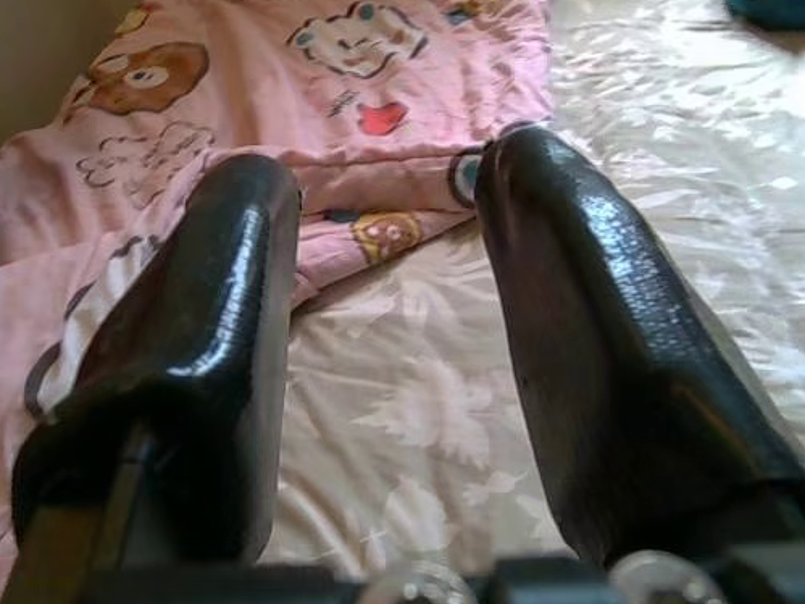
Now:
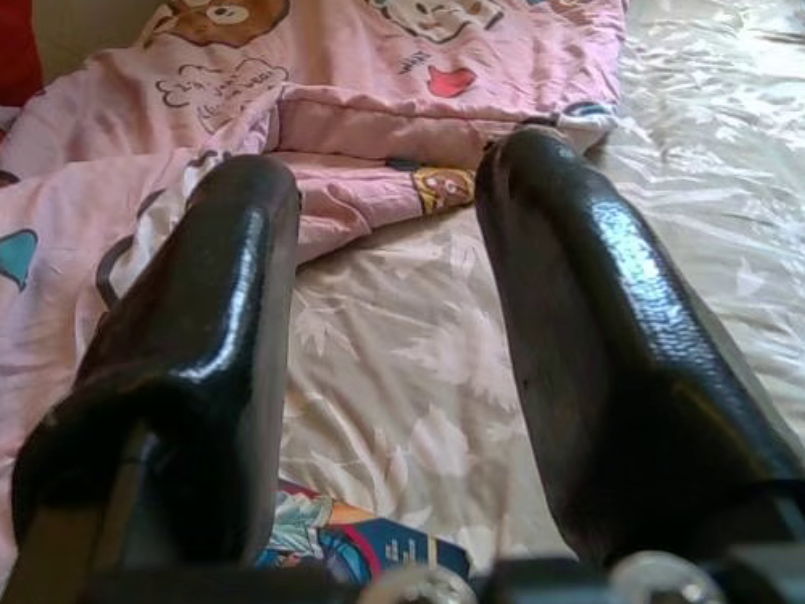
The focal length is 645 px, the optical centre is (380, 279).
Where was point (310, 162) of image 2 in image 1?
hidden
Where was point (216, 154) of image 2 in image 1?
[142, 240]
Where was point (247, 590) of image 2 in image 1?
on the gripper
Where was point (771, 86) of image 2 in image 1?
[701, 77]
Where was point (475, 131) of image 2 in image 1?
[410, 171]
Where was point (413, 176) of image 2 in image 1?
[354, 228]
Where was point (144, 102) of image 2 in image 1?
[66, 186]
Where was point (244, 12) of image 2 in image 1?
[163, 73]
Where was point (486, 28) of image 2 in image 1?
[411, 56]
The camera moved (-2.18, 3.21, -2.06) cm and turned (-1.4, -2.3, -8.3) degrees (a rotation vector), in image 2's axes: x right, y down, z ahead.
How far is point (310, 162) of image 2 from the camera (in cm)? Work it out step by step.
Same point in image 1: hidden, so can't triangulate
Depth ≈ 57.6 cm
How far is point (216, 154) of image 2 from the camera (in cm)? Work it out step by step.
Same point in image 1: (142, 240)
Lens distortion: small
With the camera's turn undone = (142, 240) rotated by (1.4, 2.3, 8.3) degrees = (180, 193)
Parallax in y = 193 - 154 = 39 px
Pixels from centre = 193 - 279 = -86 px
Depth = (focal length × move down - pixels from centre × move ahead) / parallax = (645 × 3.21 - (-86) × (-2.06)) / 39 = (2070.45 - 177.16) / 39 = 1893.29 / 39 = 48.5 cm
